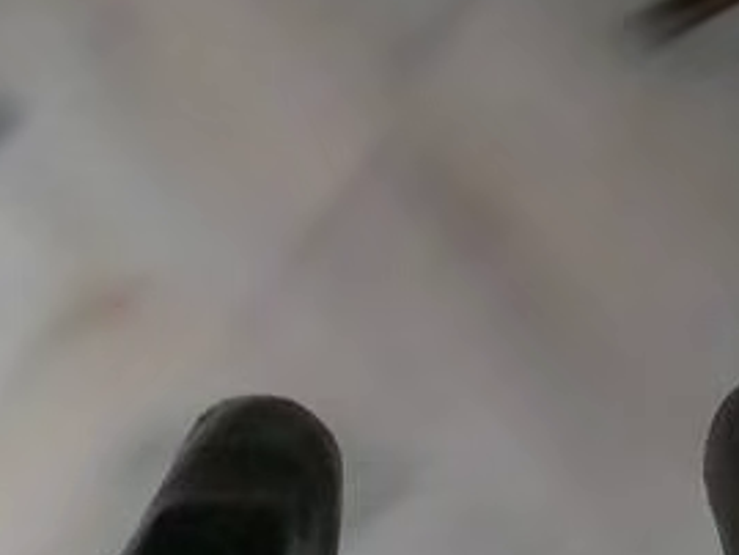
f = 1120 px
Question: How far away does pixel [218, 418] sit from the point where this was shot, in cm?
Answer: 10.6

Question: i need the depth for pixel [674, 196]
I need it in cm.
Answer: 70.1

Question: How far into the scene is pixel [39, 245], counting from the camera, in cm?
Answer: 75.3

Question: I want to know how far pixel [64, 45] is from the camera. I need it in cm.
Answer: 77.8

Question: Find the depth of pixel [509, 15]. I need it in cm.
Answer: 73.9

